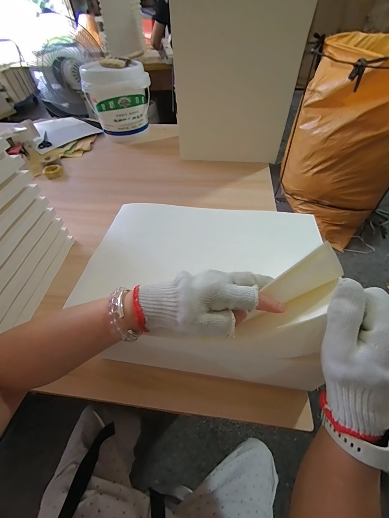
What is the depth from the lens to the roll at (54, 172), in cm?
85.2
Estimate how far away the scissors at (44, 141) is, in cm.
99.8
